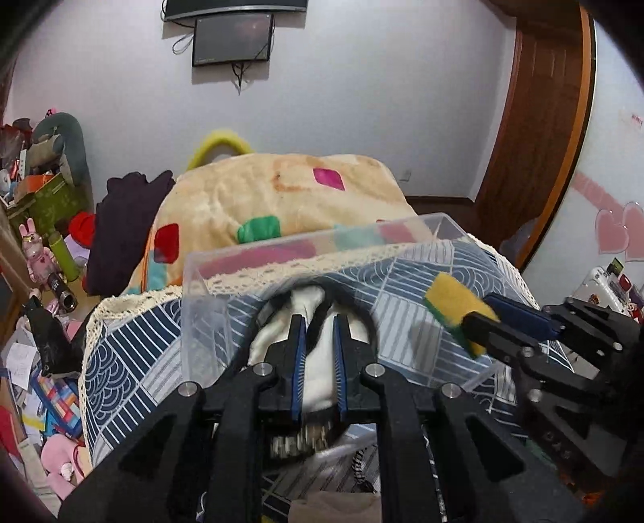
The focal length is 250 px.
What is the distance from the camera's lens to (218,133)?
45.16 inches

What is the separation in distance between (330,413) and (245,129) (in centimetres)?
141.0

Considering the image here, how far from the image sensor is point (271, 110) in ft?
3.799

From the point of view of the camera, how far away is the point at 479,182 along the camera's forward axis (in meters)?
1.886

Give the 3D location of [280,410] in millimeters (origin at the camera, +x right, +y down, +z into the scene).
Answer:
(-12, 44, 61)

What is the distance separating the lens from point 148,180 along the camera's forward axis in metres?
1.154

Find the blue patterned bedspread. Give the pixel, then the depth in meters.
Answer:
(120, 354), 0.172 meters

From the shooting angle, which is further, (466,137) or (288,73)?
(466,137)

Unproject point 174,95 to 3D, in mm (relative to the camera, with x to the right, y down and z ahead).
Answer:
(-772, -860, 910)

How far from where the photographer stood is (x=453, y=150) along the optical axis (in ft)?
5.424

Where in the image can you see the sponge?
[450,302]

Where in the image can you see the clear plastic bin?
(205, 305)

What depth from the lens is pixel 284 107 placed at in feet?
3.822

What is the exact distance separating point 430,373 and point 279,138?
1397mm

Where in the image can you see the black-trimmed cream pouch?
[312,305]

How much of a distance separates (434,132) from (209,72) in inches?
59.92

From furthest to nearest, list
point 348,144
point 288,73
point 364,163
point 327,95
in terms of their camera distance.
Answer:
point 348,144 > point 327,95 > point 288,73 > point 364,163

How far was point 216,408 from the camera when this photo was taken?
6.1 centimetres

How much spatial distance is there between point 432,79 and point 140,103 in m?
1.784

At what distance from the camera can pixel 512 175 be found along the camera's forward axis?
1498 millimetres

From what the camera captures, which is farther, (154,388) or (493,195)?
(493,195)
